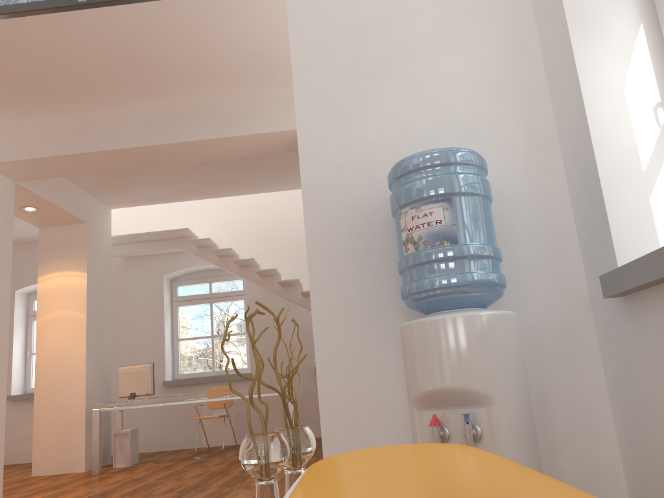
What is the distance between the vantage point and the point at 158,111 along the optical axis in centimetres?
534

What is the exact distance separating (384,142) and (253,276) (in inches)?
236

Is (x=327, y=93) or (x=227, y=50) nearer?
(x=327, y=93)

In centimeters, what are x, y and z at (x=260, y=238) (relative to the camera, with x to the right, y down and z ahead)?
(-114, -17, 912)

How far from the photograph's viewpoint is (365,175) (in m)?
2.49

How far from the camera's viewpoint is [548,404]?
223 cm

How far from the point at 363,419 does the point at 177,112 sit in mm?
3949

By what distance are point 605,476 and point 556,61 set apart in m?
1.66

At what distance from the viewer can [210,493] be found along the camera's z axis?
4.34 m

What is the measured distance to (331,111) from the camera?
256cm

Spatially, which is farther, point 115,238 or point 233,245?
point 233,245

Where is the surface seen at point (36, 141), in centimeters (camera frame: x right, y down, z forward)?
(-275, -101, 535)

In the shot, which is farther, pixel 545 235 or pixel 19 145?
pixel 19 145

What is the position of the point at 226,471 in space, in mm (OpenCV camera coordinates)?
(-1019, 2147, 5560)

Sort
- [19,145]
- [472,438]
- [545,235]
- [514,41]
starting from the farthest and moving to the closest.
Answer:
[19,145] > [514,41] > [545,235] > [472,438]

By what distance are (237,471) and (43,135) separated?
3.65 metres

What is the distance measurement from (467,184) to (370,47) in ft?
3.22

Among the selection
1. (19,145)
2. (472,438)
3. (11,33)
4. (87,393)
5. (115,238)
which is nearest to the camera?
(472,438)

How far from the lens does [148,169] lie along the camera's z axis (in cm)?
682

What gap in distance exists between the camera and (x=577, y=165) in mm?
2294

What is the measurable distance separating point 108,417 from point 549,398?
6508mm

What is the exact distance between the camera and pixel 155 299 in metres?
9.00

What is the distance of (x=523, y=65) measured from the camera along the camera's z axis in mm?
2555
